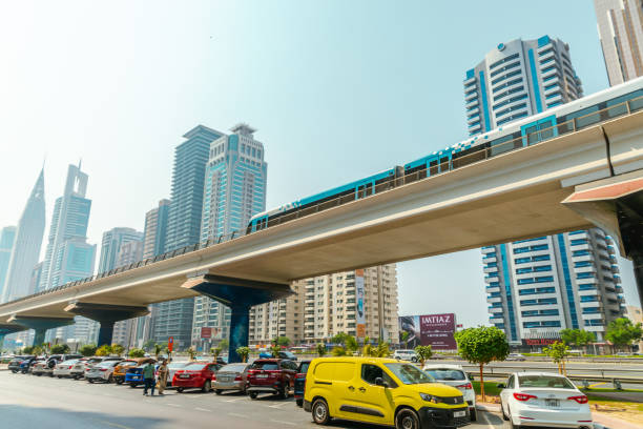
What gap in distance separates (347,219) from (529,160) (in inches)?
481

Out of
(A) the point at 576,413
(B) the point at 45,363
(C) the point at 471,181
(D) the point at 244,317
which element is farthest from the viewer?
(D) the point at 244,317

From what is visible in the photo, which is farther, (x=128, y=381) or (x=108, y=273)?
(x=108, y=273)

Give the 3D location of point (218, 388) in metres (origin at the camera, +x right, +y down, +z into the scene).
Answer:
(-5.12, 8.61, 20.30)

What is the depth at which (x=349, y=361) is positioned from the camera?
11.9 metres

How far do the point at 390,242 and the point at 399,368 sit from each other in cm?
2021

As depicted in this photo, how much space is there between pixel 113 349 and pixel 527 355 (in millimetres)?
66505

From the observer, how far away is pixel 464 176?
2206cm

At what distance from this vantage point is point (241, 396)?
20.1 meters

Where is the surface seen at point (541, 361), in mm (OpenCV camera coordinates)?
(28736, 19134, 53531)

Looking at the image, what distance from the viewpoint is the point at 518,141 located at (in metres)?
20.3

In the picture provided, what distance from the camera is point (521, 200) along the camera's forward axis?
21844mm

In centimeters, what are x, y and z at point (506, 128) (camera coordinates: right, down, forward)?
(1101, -508, 2434)

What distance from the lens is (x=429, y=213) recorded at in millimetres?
23781

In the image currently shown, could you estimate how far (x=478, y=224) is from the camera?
85.5 ft

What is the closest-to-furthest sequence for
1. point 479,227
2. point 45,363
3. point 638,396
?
1. point 638,396
2. point 479,227
3. point 45,363

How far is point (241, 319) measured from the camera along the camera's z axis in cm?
4750

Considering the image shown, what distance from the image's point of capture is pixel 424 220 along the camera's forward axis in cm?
2486

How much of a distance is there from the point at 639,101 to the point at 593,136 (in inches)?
79.2

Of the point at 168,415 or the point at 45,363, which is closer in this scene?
the point at 168,415

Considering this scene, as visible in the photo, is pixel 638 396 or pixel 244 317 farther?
pixel 244 317

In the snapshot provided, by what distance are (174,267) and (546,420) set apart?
42.6m

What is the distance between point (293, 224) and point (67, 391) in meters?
17.5
